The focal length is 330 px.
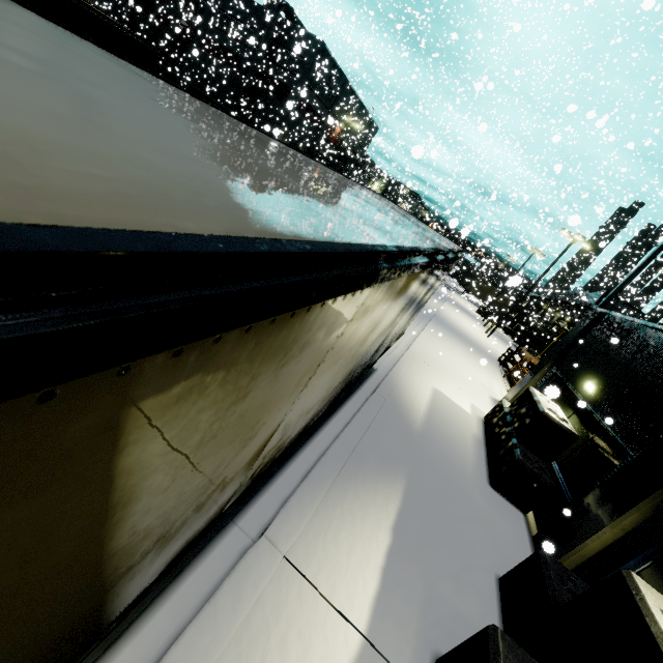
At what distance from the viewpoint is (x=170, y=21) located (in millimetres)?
41156

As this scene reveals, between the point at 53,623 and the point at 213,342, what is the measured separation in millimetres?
1296

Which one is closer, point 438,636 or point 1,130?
point 1,130

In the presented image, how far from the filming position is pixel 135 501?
1.07 m

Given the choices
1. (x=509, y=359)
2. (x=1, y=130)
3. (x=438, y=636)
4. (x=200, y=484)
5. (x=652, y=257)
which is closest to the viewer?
(x=1, y=130)

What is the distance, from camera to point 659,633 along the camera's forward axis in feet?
10.2

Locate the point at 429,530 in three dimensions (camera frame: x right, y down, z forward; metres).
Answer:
(1.60, 3.25, 5.41)

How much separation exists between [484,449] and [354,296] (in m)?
9.26

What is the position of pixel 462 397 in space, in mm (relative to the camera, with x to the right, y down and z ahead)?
(4691, 2355, 11867)

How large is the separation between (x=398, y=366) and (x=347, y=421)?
4.22 m

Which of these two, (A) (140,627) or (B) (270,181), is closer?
(B) (270,181)

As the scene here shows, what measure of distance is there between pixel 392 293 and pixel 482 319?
40.2 meters

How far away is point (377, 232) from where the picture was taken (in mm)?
2168

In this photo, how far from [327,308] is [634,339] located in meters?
11.3

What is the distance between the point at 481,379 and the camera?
1544 centimetres

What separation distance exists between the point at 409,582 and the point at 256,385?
15.0 feet

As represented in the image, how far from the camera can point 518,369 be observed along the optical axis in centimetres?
1716

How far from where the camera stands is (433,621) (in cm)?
413

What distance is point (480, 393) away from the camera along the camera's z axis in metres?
13.5

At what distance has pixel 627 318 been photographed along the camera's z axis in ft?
31.4

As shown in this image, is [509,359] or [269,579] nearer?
[269,579]

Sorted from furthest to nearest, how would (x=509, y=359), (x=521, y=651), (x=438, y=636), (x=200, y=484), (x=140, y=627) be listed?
(x=509, y=359) > (x=438, y=636) > (x=521, y=651) > (x=140, y=627) > (x=200, y=484)

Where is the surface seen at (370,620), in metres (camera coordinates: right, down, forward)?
(0.43, 3.22, 3.71)
